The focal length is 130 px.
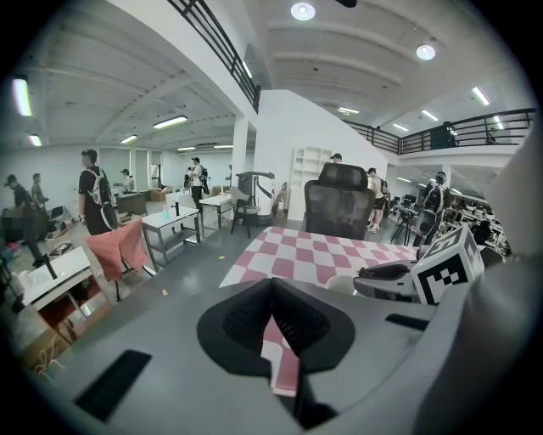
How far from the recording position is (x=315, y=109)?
300.6 centimetres

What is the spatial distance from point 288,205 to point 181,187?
5763 millimetres

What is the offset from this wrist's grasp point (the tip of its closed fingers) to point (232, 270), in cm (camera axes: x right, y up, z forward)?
(-12.0, -11.0, 23.8)

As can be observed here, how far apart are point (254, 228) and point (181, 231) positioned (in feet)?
4.527

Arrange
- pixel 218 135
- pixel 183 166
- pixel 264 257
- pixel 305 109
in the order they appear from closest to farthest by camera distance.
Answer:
pixel 264 257, pixel 305 109, pixel 218 135, pixel 183 166

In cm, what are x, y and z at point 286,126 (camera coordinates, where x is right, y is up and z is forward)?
(44.7, 253.6, 324.1)

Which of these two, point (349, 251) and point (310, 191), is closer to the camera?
point (349, 251)

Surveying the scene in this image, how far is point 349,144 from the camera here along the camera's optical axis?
3.104m

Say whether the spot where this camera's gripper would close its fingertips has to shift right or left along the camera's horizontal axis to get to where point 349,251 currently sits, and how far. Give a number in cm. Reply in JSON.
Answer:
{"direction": "right", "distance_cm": 33.5}

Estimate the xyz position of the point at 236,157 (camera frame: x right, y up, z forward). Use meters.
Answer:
(-0.794, 1.317, 2.767)

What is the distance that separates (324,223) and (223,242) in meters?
1.685

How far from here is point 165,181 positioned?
5.468 meters

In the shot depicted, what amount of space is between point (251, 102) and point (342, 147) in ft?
9.714

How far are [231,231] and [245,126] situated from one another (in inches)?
94.80

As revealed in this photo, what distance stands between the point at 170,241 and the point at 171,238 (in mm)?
92

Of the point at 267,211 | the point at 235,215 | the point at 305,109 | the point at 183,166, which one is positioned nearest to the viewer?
the point at 235,215

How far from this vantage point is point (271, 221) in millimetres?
2797

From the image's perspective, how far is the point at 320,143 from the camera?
10.527 ft

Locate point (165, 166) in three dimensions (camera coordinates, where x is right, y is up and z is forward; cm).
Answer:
(-547.5, 247.3, 532.2)

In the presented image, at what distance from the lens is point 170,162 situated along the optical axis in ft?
17.814

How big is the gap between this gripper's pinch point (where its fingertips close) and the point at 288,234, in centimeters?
50.7

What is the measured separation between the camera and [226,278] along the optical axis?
0.319 meters

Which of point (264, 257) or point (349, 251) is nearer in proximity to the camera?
point (264, 257)

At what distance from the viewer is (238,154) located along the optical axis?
2753 millimetres

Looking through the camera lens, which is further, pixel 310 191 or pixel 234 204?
pixel 234 204

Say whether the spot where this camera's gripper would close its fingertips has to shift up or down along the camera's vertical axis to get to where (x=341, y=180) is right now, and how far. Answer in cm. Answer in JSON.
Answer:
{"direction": "up", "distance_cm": 30.1}

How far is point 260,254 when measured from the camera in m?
0.435
